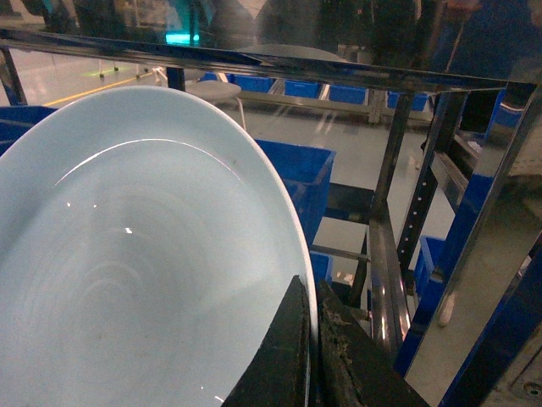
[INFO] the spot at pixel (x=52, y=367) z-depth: 13.2 centimetres
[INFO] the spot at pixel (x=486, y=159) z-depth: 19.8 centimetres
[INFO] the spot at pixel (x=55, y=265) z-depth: 14.6 centimetres
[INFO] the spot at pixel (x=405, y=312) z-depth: 57.5 centimetres
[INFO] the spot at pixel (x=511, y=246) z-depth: 20.3 centimetres
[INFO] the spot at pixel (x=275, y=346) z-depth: 7.1 centimetres
